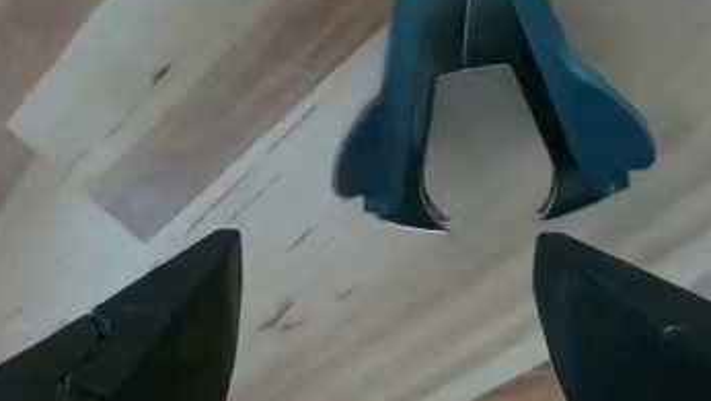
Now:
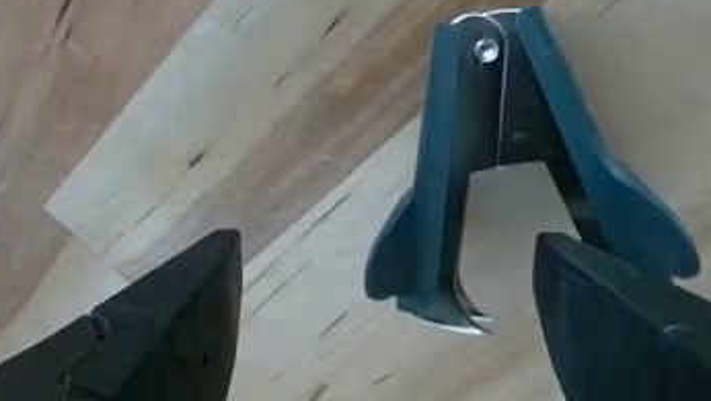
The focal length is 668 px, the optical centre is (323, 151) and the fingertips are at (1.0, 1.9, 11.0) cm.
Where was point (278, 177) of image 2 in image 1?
[246, 90]
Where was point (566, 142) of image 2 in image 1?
[531, 45]
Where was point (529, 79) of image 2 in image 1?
out of view
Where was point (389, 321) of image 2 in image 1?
[355, 234]
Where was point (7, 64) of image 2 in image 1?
out of view
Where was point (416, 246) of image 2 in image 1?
[383, 152]
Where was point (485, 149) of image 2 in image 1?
[452, 51]
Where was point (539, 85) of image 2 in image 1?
out of view
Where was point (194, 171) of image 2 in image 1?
[160, 86]
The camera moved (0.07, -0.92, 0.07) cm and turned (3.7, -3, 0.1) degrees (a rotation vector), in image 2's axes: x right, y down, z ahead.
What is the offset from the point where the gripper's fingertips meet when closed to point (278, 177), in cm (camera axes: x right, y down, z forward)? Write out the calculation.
In image 1: (246, 90)
Lens distortion: small
With the camera's turn undone = (246, 90) rotated by (-3.7, 3, -0.1) degrees = (281, 134)
Shift in y = 134 - 177 = -43 px
Pixels from centre = 134 - 151 = -17 px
Depth = (focal length · move down - pixels from centre · move ahead) / shift = (668 · (-0.92) - (-17) · 0.07) / (-43) = (-614.56 - (-1.19)) / (-43) = -613.37 / (-43) = 14.3 cm
Right of the camera = (x - centre x) · depth / focal length = (278 - 323) · 14.3 / 668 = -1.0 cm
Down from the camera = (y - centre y) · depth / focal length = (177 - 151) · 14.3 / 668 = 0.6 cm
From the fingertips = (right, down, depth) - fingertips = (-1.0, 0.6, 14.3) - (1.0, 1.9, 11.0) = (-2.0, -1.3, 3.3) cm
Would closing now pinch that exact spot? no
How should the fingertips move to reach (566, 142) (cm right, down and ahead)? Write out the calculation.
In image 1: (531, 45)
Lens distortion: small
With the camera's turn undone = (531, 45) rotated by (-3.7, 3, -0.1) degrees = (568, 87)
Shift in y = 87 - 142 = -55 px
Pixels from centre = 87 - 151 = -64 px
Depth = (focal length · move down - pixels from centre · move ahead) / shift = (668 · (-0.92) - (-64) · 0.07) / (-55) = (-614.56 - (-4.48)) / (-55) = -610.08 / (-55) = 11.1 cm
Right of the camera = (x - centre x) · depth / focal length = (566 - 323) · 11.1 / 668 = 4.0 cm
Down from the camera = (y - centre y) · depth / focal length = (142 - 151) · 11.1 / 668 = -0.1 cm
From the fingertips = (right, down, depth) - fingertips = (4.0, -0.1, 11.1) - (1.0, 1.9, 11.0) = (3.0, -2.0, 0.1) cm
Would closing now pinch that exact spot? no
